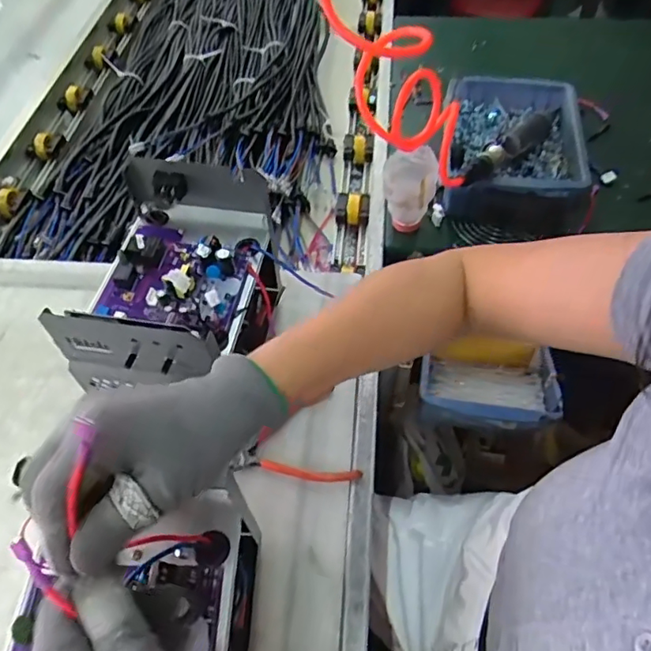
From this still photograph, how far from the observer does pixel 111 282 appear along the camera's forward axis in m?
0.517

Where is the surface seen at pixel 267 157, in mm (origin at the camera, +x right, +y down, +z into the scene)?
(-96, -277, 904)

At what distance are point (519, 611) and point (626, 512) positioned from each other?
79 millimetres

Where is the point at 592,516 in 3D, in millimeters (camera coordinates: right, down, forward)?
(133, 95, 273)

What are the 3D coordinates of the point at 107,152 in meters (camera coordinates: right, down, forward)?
(-0.375, -0.298, 0.939)

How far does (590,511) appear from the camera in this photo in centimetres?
27.5

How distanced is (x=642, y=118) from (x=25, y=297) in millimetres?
1051

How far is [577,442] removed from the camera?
1.177 meters

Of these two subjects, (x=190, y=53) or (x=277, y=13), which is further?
(x=277, y=13)

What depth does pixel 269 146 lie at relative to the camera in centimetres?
92.7

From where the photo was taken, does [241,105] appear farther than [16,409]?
Yes

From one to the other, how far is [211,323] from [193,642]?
0.831ft

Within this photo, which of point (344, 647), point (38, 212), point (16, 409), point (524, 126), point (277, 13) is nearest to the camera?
point (344, 647)

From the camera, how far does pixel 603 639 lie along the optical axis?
0.243 m

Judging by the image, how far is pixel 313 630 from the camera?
49.3 cm

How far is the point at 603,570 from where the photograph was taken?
0.847ft

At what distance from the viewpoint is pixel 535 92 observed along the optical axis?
81.0 centimetres

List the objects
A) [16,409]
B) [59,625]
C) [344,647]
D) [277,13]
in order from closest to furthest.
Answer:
[59,625] < [344,647] < [16,409] < [277,13]

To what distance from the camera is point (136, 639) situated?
0.255 metres

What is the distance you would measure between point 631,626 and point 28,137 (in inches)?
40.80

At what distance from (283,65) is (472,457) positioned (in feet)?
3.093

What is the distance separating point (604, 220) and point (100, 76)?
37.36 inches

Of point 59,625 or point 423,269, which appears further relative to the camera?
point 423,269
